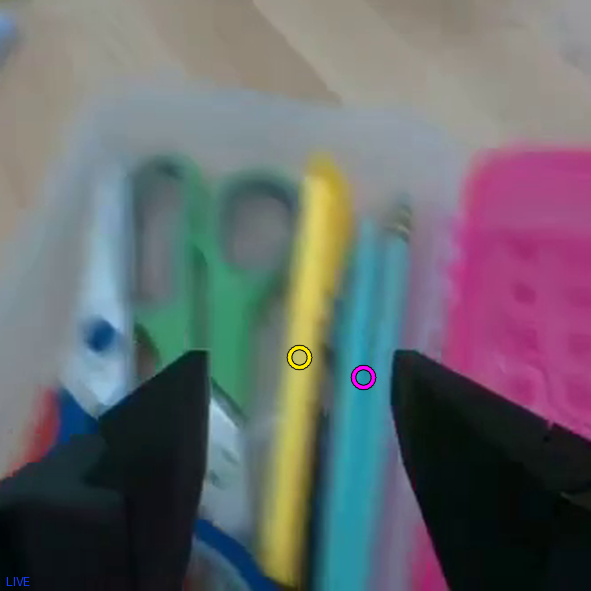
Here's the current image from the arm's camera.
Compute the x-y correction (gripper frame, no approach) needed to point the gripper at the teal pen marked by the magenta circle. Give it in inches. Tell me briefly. Move 1.0in right and 1.4in down.
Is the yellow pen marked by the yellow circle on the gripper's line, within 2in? Yes
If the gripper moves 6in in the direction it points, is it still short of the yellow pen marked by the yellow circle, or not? No
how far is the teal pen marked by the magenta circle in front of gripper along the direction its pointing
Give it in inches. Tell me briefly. Around 2.2in to go.
